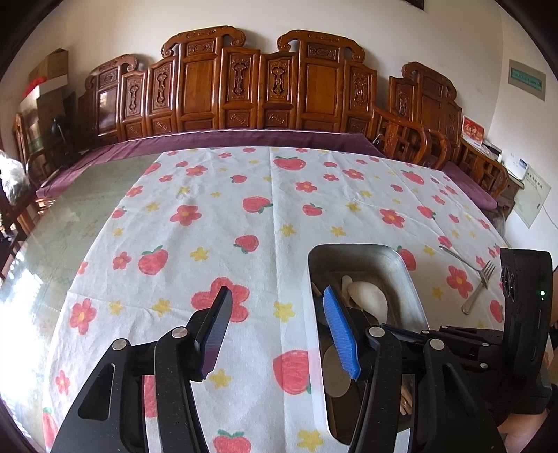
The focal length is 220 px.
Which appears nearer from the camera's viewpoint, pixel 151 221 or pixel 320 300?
pixel 320 300

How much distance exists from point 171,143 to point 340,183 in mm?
903

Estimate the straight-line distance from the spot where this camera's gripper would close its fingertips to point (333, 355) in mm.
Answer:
118

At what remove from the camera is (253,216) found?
35.7cm

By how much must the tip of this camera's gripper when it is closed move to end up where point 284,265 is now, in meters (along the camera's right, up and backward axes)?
(0.008, -0.003, -0.155)

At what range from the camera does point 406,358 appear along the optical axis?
63 millimetres

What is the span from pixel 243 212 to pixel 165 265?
0.520ft

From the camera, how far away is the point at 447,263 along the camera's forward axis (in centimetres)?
30.0

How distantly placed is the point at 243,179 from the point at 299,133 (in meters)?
0.749

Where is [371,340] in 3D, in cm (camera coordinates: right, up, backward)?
(3.6, -4.0, -7.0)

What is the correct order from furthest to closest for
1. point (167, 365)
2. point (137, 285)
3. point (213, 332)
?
point (137, 285)
point (213, 332)
point (167, 365)

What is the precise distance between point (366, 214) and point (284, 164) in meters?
0.241

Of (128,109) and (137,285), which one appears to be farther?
(128,109)

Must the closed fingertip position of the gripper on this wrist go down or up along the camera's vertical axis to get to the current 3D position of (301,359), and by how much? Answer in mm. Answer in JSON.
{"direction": "down", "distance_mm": 92}

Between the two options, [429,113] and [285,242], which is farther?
[429,113]

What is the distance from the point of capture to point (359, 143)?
1.008 m

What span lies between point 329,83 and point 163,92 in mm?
987

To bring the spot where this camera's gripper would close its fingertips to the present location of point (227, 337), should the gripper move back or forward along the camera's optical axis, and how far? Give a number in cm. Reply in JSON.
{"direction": "forward", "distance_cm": 7.9}

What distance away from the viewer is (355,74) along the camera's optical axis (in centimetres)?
93.8

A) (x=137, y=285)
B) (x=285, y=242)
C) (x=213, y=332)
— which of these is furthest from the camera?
(x=285, y=242)

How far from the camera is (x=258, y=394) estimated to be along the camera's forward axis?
166 millimetres

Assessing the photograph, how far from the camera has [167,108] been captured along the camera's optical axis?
995 mm

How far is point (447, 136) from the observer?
42.75 inches

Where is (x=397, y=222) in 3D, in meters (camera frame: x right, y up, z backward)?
(0.231, 0.029, -0.373)

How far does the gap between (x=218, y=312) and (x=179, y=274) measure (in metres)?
0.199

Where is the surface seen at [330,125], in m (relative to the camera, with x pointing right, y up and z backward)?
(0.306, 0.656, -1.114)

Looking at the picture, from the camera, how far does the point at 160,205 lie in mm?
368
